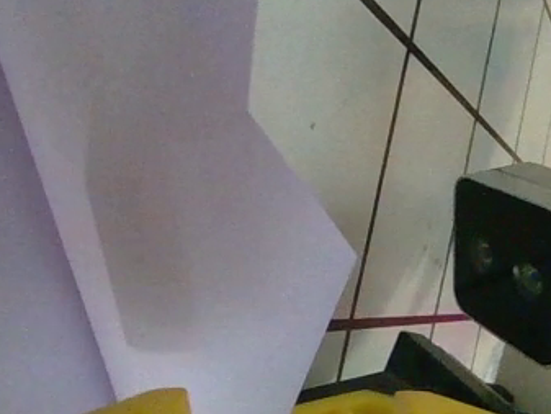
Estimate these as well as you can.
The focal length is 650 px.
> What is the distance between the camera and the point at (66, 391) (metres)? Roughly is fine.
0.12
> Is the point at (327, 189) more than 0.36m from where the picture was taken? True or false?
False.
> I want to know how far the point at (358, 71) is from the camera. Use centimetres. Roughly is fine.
20
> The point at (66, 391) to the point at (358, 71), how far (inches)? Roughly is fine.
5
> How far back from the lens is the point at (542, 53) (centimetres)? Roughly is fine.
42
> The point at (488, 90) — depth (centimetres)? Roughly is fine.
32
